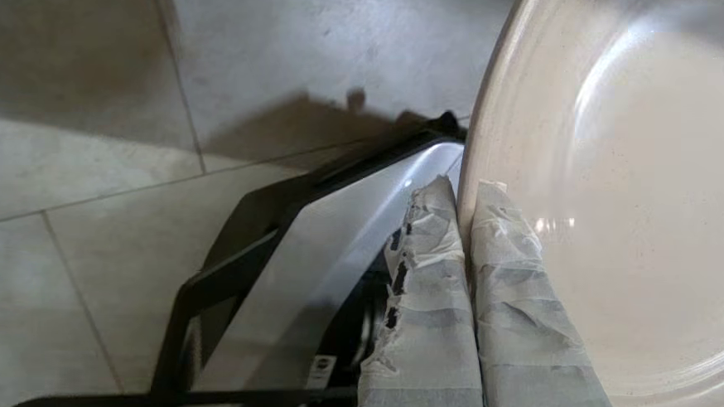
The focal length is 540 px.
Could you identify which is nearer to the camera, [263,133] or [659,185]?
[659,185]

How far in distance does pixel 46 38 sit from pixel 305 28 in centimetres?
27.6

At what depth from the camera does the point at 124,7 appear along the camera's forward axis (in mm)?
621

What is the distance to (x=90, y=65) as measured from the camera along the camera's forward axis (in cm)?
63.6

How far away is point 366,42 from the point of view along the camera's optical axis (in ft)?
2.314

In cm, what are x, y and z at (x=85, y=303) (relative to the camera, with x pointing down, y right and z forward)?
(13.4, -36.3, 74.1)

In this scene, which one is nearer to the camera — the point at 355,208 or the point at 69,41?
the point at 355,208

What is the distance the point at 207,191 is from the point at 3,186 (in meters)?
0.221

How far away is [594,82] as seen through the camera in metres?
0.151

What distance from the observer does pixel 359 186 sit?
516 mm

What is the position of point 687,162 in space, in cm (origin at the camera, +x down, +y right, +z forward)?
(-1.3, 10.6, 16.5)

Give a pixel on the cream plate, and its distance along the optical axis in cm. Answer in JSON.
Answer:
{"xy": [714, 176], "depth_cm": 16.7}

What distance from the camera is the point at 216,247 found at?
27.47 inches

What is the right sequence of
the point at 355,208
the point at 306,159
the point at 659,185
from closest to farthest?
the point at 659,185 → the point at 355,208 → the point at 306,159

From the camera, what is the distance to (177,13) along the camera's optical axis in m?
0.638

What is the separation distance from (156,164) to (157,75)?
111mm

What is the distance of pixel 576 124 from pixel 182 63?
592 mm

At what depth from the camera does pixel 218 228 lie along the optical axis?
0.753 meters
